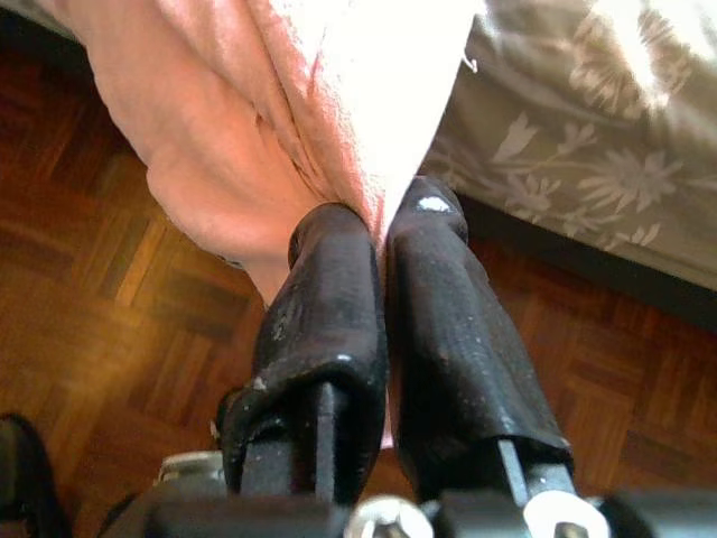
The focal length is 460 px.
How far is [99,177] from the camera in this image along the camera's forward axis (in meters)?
0.686

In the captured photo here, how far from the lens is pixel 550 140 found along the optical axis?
1.314 feet

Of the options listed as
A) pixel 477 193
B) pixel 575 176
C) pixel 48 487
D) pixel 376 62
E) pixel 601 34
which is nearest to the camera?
pixel 376 62

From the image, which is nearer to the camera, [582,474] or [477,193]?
[477,193]

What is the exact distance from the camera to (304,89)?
0.259ft

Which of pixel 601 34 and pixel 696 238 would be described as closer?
pixel 601 34

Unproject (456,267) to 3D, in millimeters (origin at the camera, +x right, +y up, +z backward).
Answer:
(15, 0, -64)

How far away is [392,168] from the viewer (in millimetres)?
79

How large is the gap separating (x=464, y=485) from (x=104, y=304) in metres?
0.719

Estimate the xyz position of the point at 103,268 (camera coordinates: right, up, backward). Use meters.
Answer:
(-0.379, -0.006, -0.675)

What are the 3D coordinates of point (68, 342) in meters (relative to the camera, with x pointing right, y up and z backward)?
(-0.422, -0.115, -0.659)

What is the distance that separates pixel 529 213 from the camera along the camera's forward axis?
503mm

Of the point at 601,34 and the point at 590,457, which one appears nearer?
the point at 601,34

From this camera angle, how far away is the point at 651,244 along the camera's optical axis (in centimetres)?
47.5

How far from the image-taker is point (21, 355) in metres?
0.650

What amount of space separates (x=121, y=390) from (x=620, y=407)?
2.659 feet

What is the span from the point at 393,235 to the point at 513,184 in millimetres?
436

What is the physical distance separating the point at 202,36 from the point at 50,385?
0.720 metres

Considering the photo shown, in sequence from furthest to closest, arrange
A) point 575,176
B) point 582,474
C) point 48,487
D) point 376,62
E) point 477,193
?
point 582,474 → point 48,487 → point 477,193 → point 575,176 → point 376,62

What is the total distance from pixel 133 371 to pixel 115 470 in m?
0.142

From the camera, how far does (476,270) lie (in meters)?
0.067

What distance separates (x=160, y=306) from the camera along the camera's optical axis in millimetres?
680

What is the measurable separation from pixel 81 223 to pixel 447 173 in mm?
551
